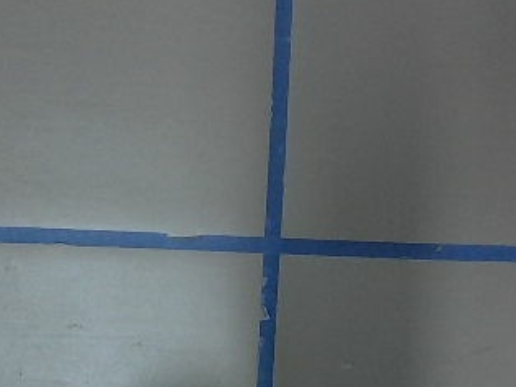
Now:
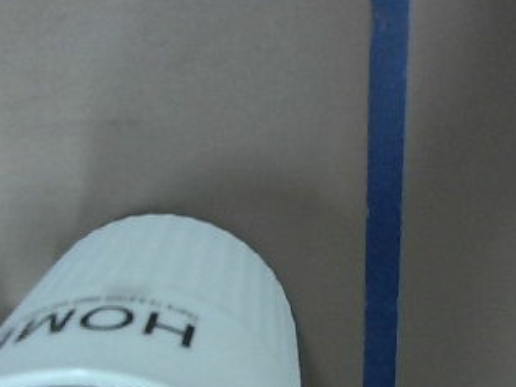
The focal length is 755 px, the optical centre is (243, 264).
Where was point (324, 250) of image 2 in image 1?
out of view
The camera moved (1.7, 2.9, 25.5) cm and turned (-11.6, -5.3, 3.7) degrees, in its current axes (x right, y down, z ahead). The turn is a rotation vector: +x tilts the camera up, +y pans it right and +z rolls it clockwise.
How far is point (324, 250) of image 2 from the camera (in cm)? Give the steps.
Same point in image 1: out of view, so can't triangulate
Depth by eye ≈ 23.8 cm
